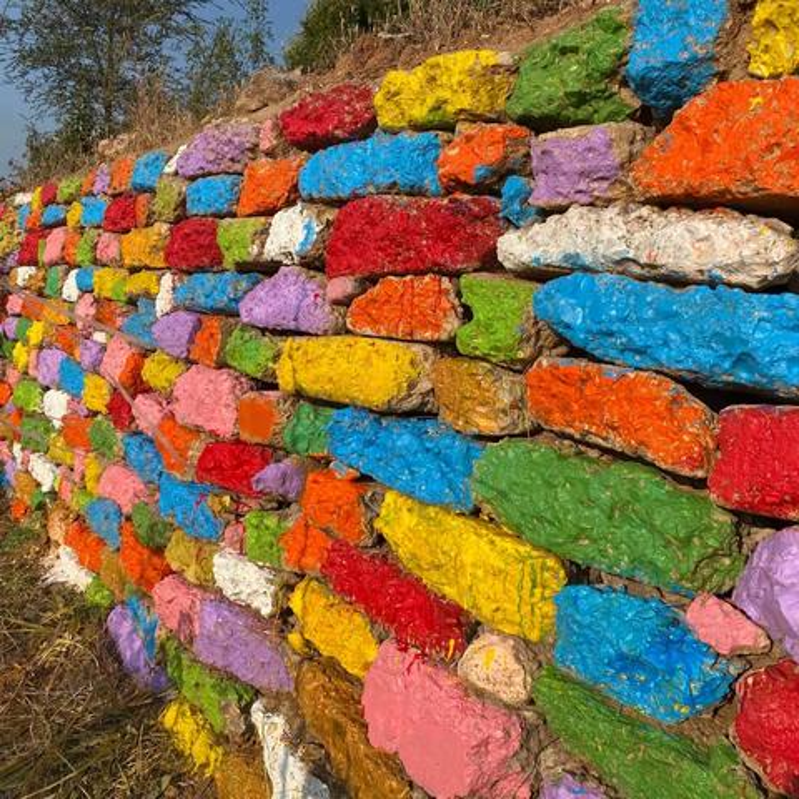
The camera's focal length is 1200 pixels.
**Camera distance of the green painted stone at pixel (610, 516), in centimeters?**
It's 183.8 cm away.

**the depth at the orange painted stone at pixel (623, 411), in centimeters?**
Estimated at 180.4 cm.

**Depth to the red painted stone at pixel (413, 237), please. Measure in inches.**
I'd say 84.4 in.

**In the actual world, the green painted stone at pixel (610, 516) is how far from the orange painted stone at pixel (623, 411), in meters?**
Close to 0.165 m.

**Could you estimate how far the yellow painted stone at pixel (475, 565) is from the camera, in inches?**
Maybe 81.0 in.

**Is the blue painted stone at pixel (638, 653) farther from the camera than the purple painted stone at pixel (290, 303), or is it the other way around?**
The purple painted stone, I'd say.

